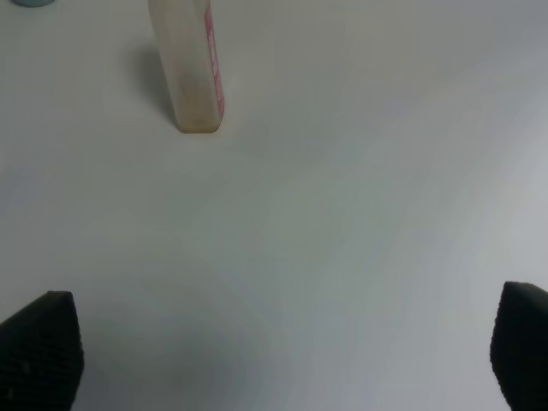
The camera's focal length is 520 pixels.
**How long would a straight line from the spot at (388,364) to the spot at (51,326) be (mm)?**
260 mm

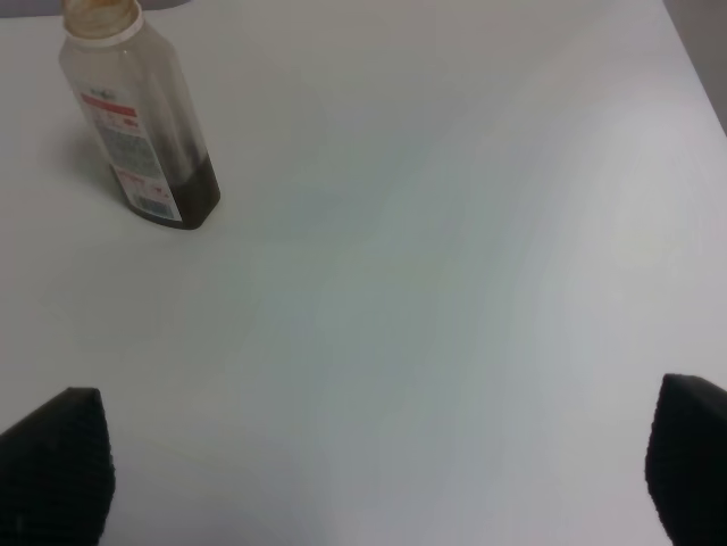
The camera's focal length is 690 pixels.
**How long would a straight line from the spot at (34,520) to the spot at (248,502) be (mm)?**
241 mm

